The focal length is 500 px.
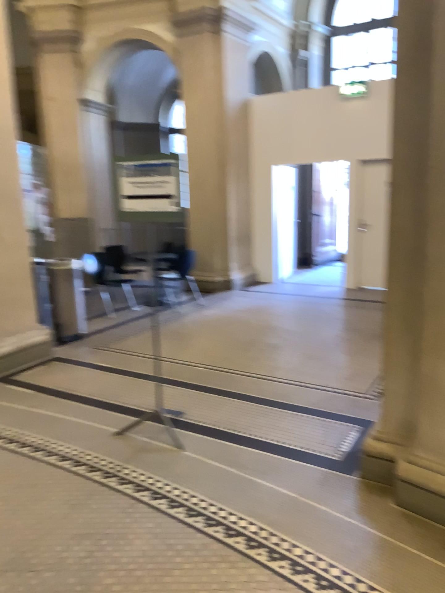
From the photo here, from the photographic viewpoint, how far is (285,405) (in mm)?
3684

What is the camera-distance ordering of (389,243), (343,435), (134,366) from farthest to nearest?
(134,366) → (343,435) → (389,243)

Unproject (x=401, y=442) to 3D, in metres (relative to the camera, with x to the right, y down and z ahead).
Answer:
(0.96, 0.82, 2.66)

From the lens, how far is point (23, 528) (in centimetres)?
240

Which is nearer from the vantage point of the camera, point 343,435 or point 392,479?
point 392,479

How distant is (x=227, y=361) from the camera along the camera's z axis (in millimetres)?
4676

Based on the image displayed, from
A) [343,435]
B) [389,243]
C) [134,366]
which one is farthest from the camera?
[134,366]

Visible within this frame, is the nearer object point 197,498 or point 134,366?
point 197,498

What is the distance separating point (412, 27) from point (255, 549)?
243cm

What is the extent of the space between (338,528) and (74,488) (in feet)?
4.61

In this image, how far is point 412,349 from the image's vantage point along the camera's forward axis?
256 cm

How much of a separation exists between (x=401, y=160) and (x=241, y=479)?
6.15ft

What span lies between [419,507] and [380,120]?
1.89 m

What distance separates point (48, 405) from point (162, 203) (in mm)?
1871

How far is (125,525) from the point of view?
7.85 feet

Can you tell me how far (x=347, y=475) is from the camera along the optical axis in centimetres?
276

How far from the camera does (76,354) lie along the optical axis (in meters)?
4.95

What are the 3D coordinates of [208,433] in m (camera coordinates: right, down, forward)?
(-0.09, 0.95, 3.29)

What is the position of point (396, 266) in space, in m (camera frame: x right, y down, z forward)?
(0.88, -0.12, 2.51)

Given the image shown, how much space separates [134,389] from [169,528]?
5.94 ft

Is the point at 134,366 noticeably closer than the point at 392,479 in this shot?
No

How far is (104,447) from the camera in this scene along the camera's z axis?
124 inches

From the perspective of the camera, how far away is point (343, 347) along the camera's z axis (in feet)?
15.9
